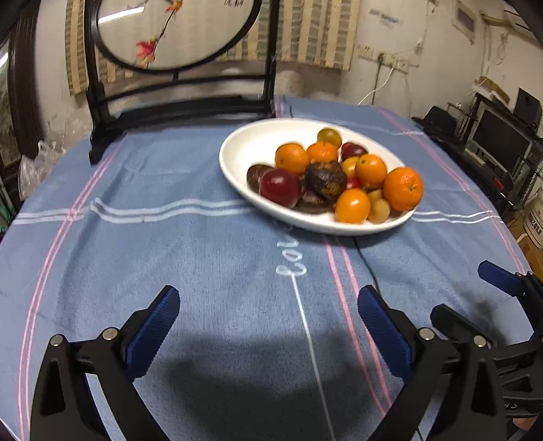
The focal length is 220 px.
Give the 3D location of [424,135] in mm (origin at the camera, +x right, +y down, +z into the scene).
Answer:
(419, -237, 463)

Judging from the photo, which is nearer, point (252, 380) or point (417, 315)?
point (252, 380)

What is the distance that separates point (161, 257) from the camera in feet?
0.581

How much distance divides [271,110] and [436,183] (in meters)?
0.325

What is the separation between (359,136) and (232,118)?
0.257 meters

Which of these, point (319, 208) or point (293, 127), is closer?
point (319, 208)

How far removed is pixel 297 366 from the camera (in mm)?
123

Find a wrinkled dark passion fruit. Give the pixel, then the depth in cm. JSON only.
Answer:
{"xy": [325, 174], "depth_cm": 19.7}

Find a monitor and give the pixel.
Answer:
(499,139)

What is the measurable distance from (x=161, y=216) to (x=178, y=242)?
4.4cm

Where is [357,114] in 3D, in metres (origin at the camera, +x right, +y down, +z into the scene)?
(0.241, -0.297, 0.527)

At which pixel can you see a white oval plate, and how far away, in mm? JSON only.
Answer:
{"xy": [250, 142], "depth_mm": 300}

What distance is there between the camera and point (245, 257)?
0.185m

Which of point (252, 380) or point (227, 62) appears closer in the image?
point (252, 380)

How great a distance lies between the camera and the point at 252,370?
120 millimetres

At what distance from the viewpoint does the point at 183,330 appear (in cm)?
13.5

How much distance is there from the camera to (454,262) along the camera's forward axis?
0.193 metres

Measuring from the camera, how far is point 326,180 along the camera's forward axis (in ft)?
0.640

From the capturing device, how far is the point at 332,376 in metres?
0.118

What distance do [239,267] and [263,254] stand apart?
25 mm
